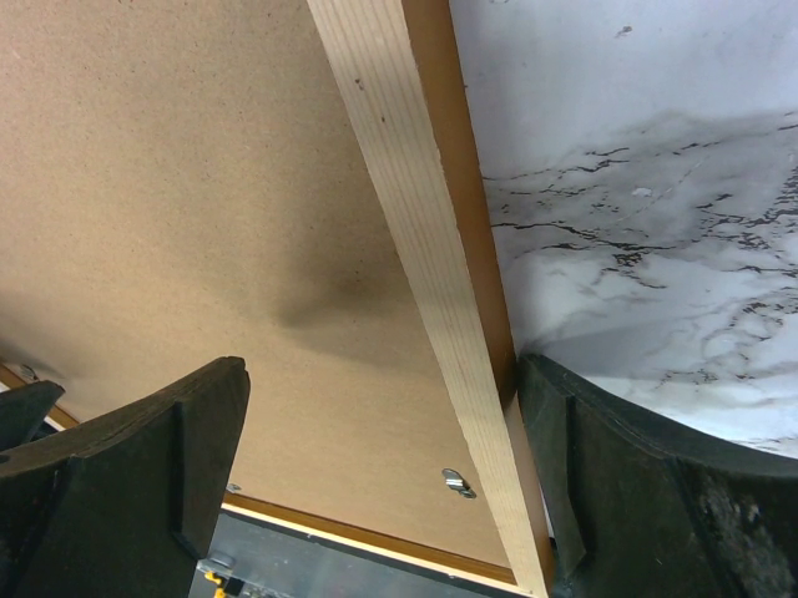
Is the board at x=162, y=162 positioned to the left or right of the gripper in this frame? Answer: left
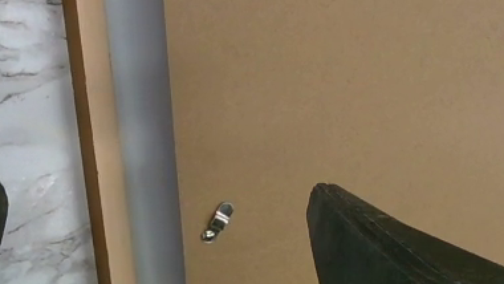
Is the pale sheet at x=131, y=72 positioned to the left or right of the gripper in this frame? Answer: left
